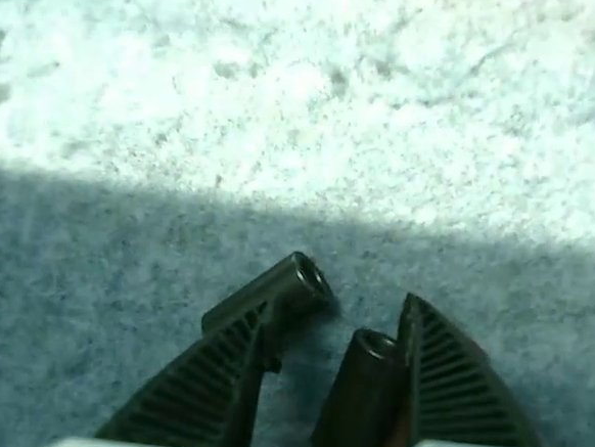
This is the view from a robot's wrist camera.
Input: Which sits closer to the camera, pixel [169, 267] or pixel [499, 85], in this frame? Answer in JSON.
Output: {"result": "pixel [499, 85]"}
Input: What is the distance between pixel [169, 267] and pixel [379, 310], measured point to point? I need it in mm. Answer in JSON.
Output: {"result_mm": 68}
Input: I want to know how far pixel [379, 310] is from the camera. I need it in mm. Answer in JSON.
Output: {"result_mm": 131}
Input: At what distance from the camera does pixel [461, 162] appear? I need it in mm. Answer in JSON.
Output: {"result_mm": 122}
